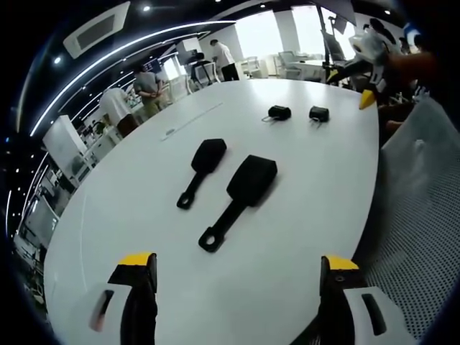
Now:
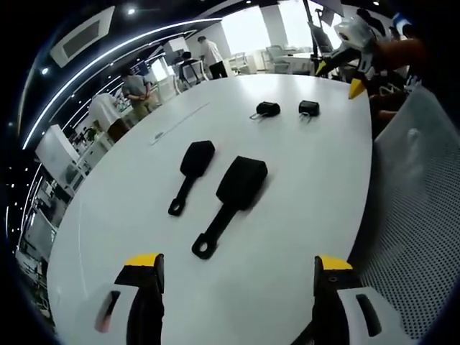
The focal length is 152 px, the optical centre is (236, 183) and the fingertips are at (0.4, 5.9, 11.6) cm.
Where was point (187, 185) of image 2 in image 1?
[198, 180]
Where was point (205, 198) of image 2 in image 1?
[215, 193]
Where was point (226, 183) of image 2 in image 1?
[237, 180]
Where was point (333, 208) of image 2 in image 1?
[339, 210]
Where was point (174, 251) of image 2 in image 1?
[179, 244]
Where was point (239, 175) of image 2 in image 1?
[250, 173]
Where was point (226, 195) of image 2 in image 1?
[236, 192]
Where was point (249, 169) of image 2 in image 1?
[259, 168]
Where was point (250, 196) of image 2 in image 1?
[259, 193]
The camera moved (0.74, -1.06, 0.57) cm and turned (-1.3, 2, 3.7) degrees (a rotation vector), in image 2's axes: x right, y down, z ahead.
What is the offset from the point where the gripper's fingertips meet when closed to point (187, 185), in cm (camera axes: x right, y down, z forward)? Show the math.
In image 1: (198, 180)
Lens distortion: small
Without the rotation = (198, 180) rotated by (1.3, -2, -3.7) degrees = (192, 179)
Shift in y = 179 - 185 = -6 px, too small to triangulate
Estimated depth ≈ 27.3 cm
Right of the camera ≈ -9.0 cm
Down from the camera ≈ 0.3 cm
From the fingertips = (right, down, depth) - fingertips = (-9.0, 0.3, 27.3) - (0.4, 5.9, 11.6) = (-9.4, -5.6, 15.7) cm
If I closed now, would that point be between the fingertips? no
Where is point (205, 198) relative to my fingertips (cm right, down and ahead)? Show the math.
In image 1: (215, 193)
Lens distortion: small
Without the rotation = (215, 193) rotated by (1.3, -2, -3.7) degrees = (210, 191)
Shift in y = 191 - 198 = -7 px, too small to triangulate
Estimated depth ≈ 25.1 cm
Right of the camera = (x - centre x) × depth / focal length = (205 - 236) × 25.1 / 152 = -5.1 cm
Down from the camera = (y - centre y) × depth / focal length = (198 - 183) × 25.1 / 152 = 2.5 cm
From the fingertips = (right, down, depth) - fingertips = (-5.1, 2.5, 25.1) - (0.4, 5.9, 11.6) = (-5.5, -3.4, 13.5) cm
If I closed now, would that point be between the fingertips? no
